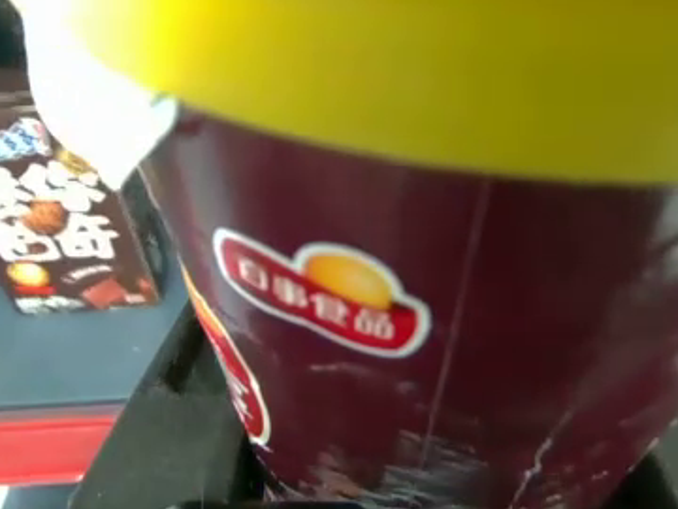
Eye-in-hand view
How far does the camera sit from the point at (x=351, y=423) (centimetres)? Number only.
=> 6.2
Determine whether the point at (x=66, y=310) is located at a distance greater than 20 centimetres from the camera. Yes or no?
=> yes
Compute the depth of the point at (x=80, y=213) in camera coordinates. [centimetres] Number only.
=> 34.5
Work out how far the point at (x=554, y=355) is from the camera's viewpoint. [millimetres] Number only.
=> 50
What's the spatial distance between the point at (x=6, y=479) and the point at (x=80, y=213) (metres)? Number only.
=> 0.162
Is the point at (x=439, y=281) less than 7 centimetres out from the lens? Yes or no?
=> yes
